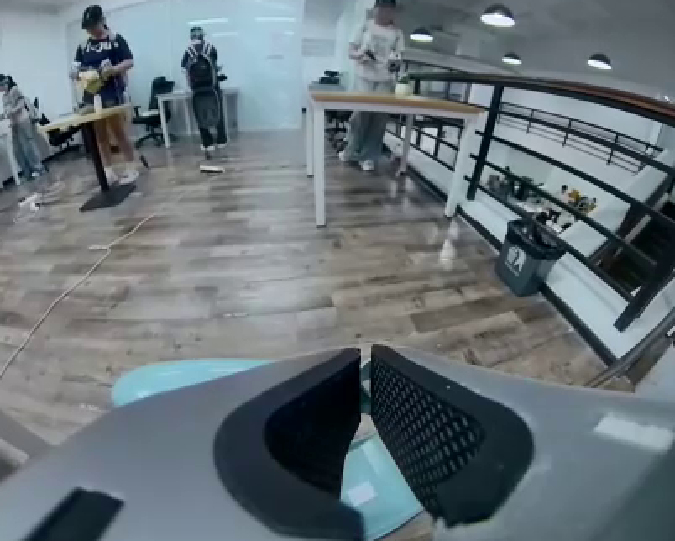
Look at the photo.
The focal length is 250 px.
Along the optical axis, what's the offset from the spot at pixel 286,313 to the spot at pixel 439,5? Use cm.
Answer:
268 cm
